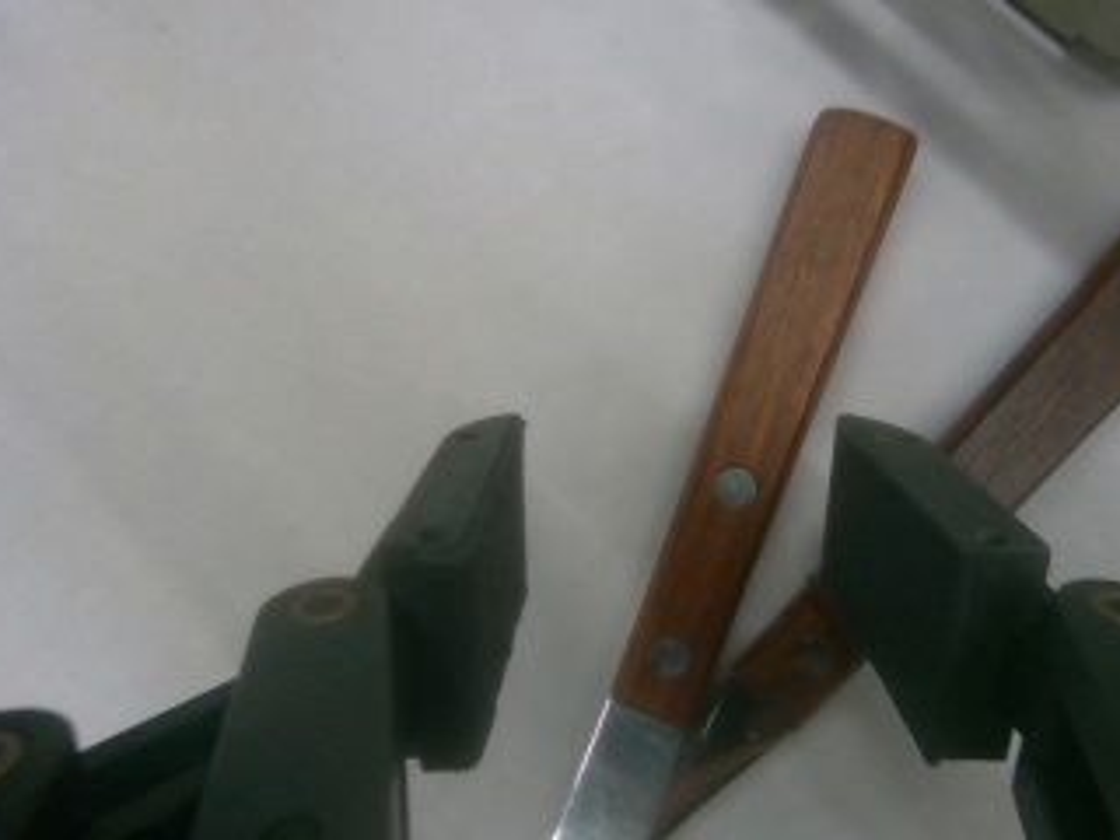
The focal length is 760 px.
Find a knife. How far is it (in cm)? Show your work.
Location: (859, 148)
Endpoints: (691, 469), (777, 500)
Size in the image = sqrt((777 - 691)^2 + (500 - 469)^2) = 91 px
Physical size: about 1.4 cm
Distance = focal length * physical size / size in the image = 760 * 1.4 / 91 = 11.7 cm
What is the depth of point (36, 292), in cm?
14.3
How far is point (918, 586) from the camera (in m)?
0.073
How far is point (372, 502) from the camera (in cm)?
13.2
